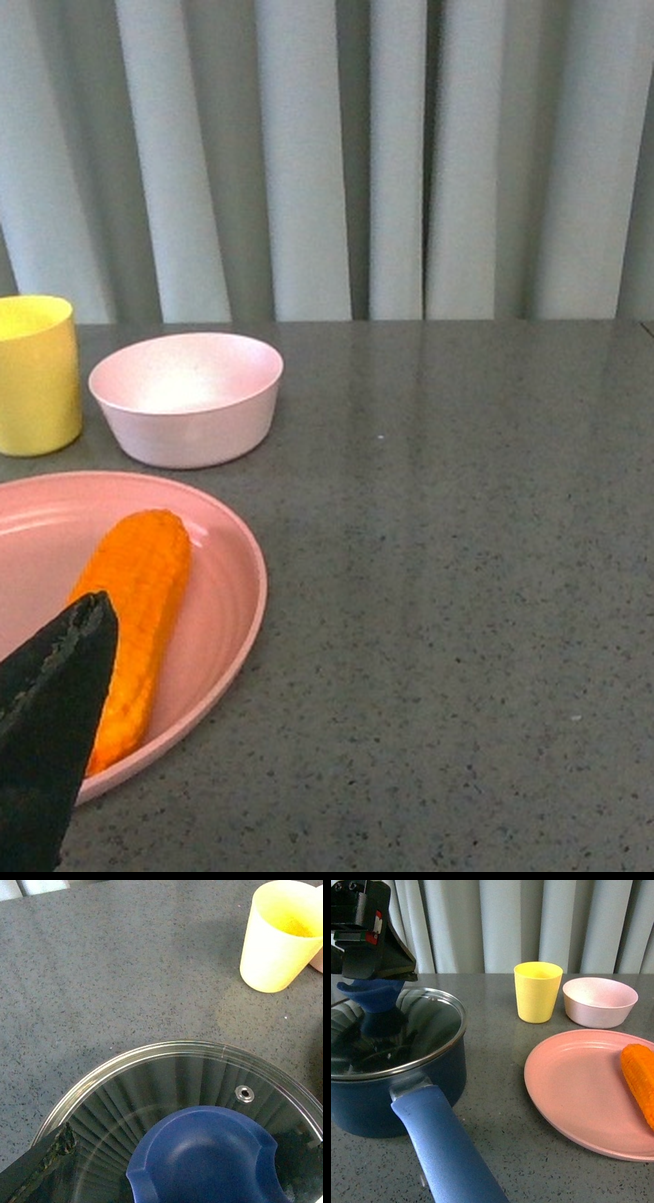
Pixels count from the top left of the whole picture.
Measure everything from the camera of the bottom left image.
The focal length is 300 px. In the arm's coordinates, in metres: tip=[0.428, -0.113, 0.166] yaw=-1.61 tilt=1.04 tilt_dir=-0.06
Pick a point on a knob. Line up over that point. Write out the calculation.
Knob: at (212, 1179)
Where the gripper would land: (190, 1132)
Error right in the picture ~ 0.008 m
Error up in the picture ~ -0.016 m
Picture right, in the arm's axes = (cos(yaw), sin(yaw)) = (cos(-1.61), sin(-1.61)) = (-0.039, -0.999)
Picture up, in the arm's axes = (-sin(yaw), cos(yaw)) = (0.999, -0.039)
Move = error right * picture right + error up * picture up = 0.008 * (-0.039, -0.999) + (-0.016) * (0.999, -0.039) = (-0.016, -0.007) m
Goal = tip + move = (0.428, -0.113) + (-0.016, -0.007) = (0.412, -0.120) m
Distance to move = sqrt((-0.016)**2 + (-0.007)**2) = 0.017 m
Lined up already (within 0.02 m)? 0.017 < 0.02, so yes
